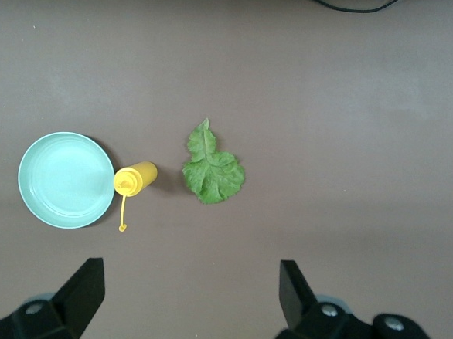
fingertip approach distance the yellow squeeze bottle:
0.308 m
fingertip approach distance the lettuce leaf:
0.444 m
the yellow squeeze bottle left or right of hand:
left
